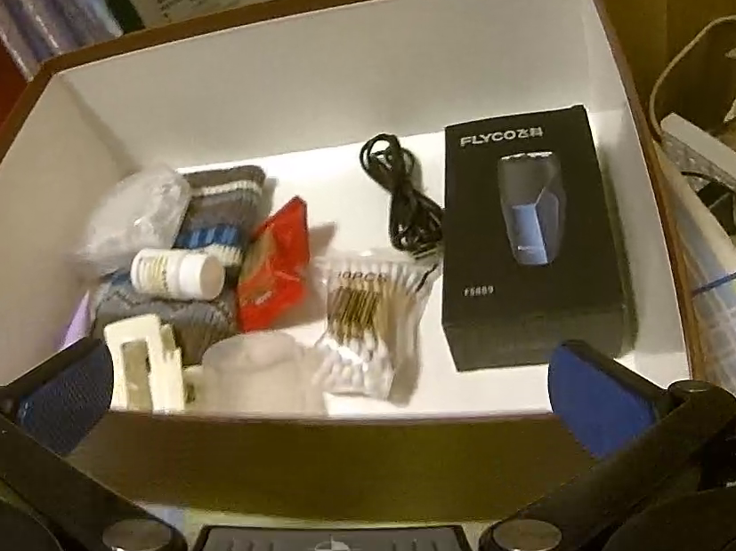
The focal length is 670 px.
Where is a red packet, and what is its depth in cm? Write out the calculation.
Position in the image: (276, 262)
Edge pixels: (267, 327), (279, 209)
Size in pixels = sqrt((279 - 267)^2 + (327 - 209)^2) = 119 px
Physical size: about 6.6 cm
Distance from the camera = focal length * physical size / size in pixels = 670 * 6.6 / 119 = 37.2 cm
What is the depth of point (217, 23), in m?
0.38
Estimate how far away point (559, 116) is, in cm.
33.4
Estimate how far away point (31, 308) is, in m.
0.37
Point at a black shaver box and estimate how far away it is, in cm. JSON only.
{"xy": [533, 278], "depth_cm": 27.5}
